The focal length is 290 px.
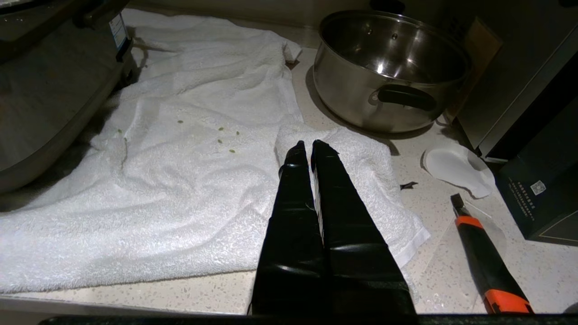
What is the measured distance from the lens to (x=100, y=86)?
1.230 ft

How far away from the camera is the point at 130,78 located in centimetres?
46.1

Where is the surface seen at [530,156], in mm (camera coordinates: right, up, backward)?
(330, 13, -400)

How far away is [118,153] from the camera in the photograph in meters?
0.366

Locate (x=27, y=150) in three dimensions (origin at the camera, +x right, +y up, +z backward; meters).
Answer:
(-0.260, 0.015, -0.284)

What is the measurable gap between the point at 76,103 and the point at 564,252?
2.089 feet

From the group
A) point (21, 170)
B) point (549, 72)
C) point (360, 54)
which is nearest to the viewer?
point (21, 170)

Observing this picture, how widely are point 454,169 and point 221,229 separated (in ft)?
1.172

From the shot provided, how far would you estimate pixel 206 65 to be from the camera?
521 mm

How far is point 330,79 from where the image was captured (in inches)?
17.92

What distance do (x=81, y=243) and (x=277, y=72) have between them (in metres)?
0.402

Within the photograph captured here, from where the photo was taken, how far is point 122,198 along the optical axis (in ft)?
1.094

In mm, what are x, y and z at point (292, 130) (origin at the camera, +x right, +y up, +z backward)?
(2, 48, -402)

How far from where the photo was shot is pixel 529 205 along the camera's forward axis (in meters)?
0.395

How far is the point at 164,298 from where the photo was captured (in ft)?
0.932

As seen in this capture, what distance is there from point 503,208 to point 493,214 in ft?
0.082

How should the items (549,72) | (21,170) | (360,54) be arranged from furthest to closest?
1. (360,54)
2. (549,72)
3. (21,170)

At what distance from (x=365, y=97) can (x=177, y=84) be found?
30.1 cm

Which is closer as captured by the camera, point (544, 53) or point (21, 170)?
point (21, 170)

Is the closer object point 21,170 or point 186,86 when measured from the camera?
point 21,170

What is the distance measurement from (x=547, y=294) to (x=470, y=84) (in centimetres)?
31.9

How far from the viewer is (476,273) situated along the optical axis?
1.116 ft
